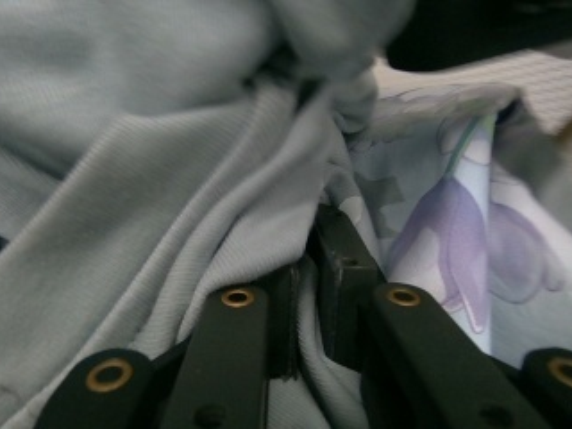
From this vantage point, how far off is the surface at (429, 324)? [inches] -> Close to 2.6 in.
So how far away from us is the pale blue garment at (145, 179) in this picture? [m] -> Close to 0.078 m.
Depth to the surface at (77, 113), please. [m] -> It's roughly 0.079 m from the lens.
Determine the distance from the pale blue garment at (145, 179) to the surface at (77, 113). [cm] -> About 2.1 cm, straight-line.
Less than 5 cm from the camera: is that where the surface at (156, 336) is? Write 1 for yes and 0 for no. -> 0
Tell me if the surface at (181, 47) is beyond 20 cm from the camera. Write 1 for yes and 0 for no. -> 0
